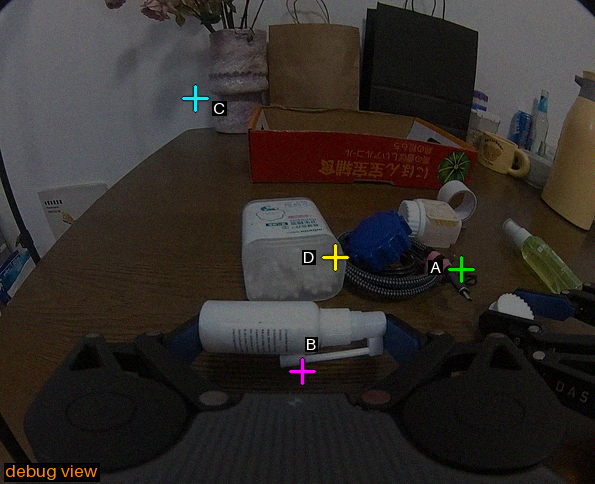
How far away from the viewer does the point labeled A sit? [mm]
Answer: 225 mm
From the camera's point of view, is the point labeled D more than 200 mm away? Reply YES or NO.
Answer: NO
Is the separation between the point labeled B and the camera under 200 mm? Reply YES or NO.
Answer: YES
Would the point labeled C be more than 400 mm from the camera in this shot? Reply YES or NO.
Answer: YES
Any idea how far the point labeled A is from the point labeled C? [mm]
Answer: 704 mm
